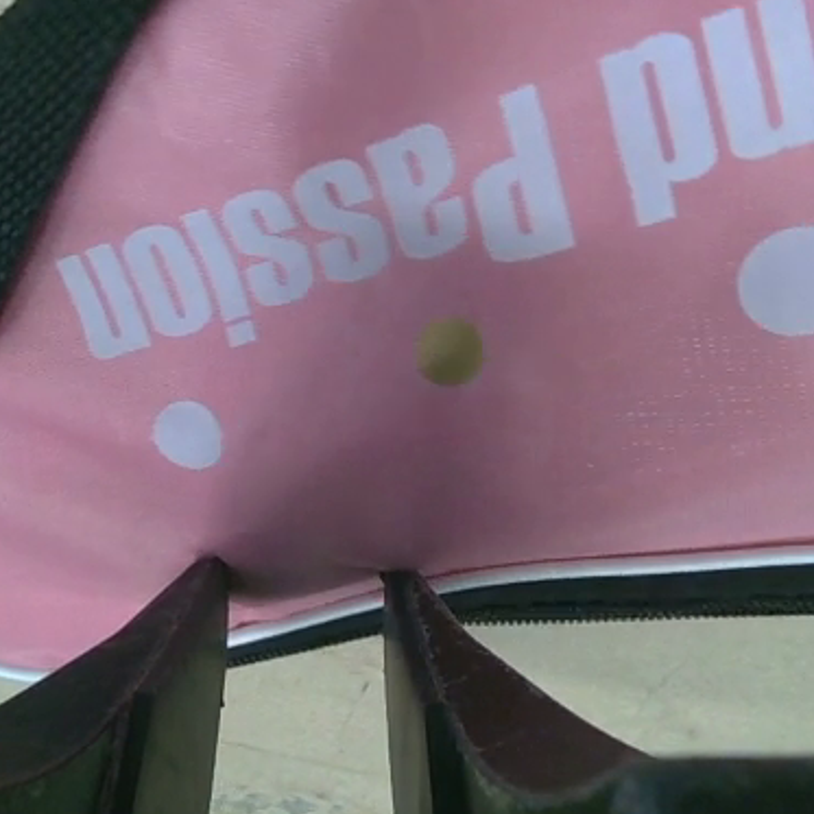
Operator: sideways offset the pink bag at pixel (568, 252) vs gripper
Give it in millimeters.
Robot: Right: 34 millimetres.
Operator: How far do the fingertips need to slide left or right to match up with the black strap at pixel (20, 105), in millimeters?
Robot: Left: 35 millimetres.
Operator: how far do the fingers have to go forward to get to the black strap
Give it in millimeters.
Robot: 25 millimetres.
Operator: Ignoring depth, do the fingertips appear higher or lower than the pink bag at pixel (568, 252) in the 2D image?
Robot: Lower.
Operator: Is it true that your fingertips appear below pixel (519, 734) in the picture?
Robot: No.
